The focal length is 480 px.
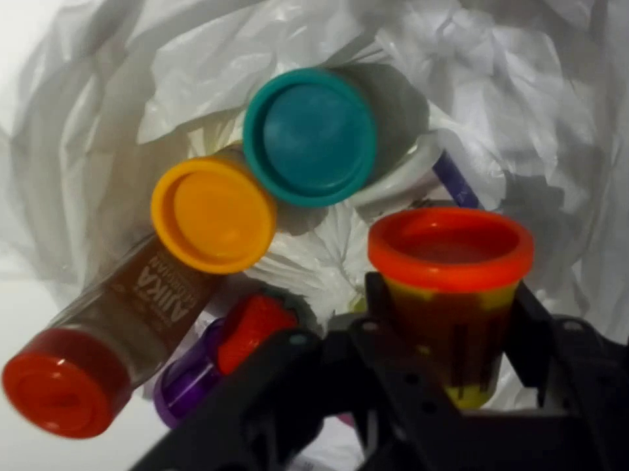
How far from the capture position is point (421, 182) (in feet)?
0.742

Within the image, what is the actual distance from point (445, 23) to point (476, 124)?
4.9cm

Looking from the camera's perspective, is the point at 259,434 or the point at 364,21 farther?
the point at 364,21

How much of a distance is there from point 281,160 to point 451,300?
0.094 m

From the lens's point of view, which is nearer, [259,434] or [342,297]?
[259,434]

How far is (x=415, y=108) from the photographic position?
0.212m

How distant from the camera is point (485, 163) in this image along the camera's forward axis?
0.719ft

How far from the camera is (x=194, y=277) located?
0.246 meters

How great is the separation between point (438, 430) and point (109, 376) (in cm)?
14.6

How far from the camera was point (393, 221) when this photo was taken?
0.164 metres

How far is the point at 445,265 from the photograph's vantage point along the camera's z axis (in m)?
0.133

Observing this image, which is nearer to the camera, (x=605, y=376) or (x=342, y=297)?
(x=605, y=376)

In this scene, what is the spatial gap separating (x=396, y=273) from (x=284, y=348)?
42 mm

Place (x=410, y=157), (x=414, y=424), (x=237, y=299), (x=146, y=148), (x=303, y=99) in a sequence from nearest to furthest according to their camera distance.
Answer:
(x=414, y=424) → (x=303, y=99) → (x=410, y=157) → (x=146, y=148) → (x=237, y=299)

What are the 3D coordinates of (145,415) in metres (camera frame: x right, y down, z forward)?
(-0.124, 0.133, 0.366)

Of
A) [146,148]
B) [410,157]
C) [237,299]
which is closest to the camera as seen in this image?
[410,157]

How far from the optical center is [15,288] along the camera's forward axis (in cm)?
33.0

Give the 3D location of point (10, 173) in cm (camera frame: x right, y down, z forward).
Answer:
(-12.1, -2.5, 20.4)

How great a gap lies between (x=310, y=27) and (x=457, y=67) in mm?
62

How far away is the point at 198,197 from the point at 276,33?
0.077 meters

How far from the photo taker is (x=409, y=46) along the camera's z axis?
19.2 centimetres

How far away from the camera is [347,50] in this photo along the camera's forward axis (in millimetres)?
199

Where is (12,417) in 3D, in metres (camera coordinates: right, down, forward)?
(-0.237, 0.144, 0.400)
